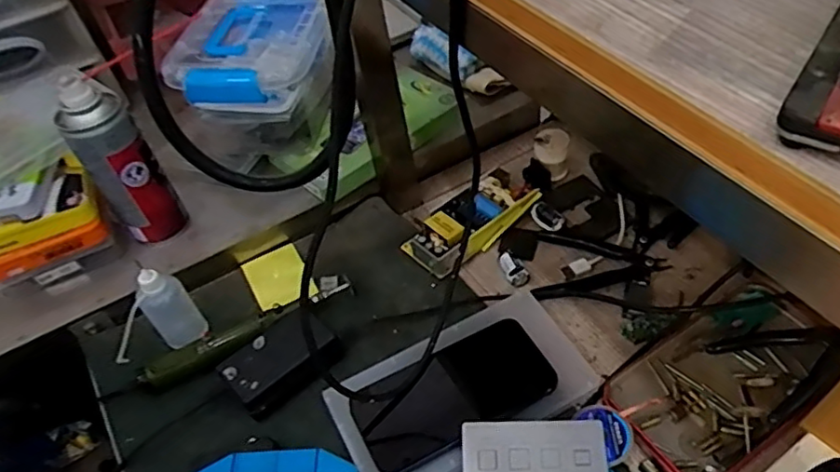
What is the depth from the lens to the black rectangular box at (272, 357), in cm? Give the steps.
Opposite edges: (237, 396), (328, 327)
Actual size across the line of sight ≈ 9.2 cm
Size in pixels = √((328 − 237)² + (396 − 327)²) = 114 px
Focal length ≈ 620 px
Depth = focal length × actual size ÷ size in pixels = 620 × 9.2 ÷ 114 = 50.0 cm
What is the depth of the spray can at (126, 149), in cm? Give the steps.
Opposite edges: (65, 75), (167, 239)
Actual size across the line of sight ≈ 16.5 cm
Size in pixels = √((167 − 65)² + (239 − 75)²) = 193 px
Depth = focal length × actual size ÷ size in pixels = 620 × 16.5 ÷ 193 = 53.0 cm
